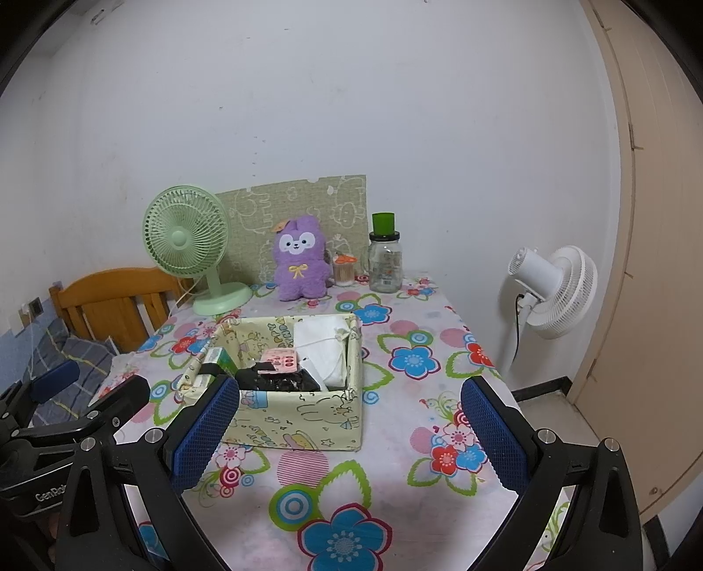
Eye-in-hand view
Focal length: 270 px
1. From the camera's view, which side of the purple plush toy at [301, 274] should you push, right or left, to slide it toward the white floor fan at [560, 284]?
left
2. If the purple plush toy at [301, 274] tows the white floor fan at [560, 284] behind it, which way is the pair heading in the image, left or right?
left
